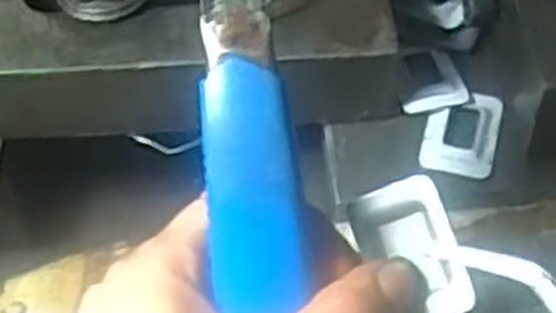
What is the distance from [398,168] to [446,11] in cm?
7.7

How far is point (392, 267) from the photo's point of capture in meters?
0.28

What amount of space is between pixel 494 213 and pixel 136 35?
0.486 feet

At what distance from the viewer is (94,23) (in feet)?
1.19

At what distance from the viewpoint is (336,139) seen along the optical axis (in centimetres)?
37.9

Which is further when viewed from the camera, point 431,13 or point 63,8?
point 431,13

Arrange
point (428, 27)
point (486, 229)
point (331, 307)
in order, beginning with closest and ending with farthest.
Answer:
1. point (331, 307)
2. point (486, 229)
3. point (428, 27)

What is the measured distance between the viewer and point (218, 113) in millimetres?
263

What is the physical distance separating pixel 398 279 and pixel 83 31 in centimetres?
16.1

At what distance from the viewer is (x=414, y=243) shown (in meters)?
0.28

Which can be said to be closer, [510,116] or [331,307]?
[331,307]

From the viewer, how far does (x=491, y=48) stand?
39.8cm

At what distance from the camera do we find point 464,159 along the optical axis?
36.6cm

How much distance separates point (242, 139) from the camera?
0.26 meters

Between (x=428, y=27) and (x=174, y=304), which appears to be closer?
(x=174, y=304)

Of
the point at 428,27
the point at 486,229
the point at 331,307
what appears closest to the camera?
the point at 331,307

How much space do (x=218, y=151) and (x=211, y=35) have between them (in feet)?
0.11

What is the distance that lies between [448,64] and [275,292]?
16.8cm

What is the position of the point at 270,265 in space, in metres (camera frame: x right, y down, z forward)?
(-0.002, 0.029, 0.261)

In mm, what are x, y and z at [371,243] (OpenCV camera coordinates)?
(27, 25, 283)

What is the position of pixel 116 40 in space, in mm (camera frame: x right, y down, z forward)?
(-60, -43, 358)

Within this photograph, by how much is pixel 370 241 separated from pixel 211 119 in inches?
2.35

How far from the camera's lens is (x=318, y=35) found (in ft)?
1.17
